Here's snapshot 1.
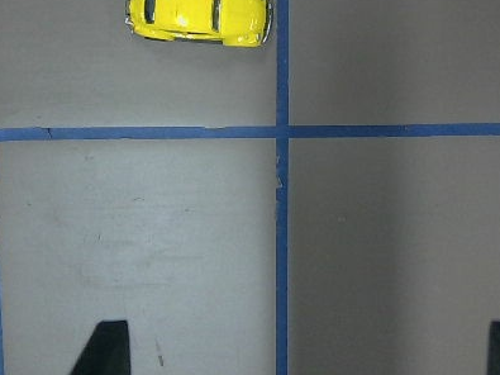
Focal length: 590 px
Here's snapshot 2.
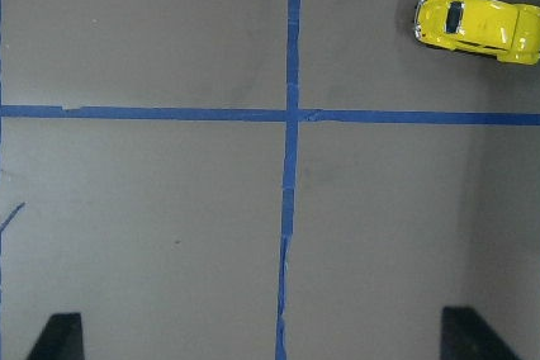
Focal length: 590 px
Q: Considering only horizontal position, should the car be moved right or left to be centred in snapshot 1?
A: Right
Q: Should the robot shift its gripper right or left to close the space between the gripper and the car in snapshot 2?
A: Right
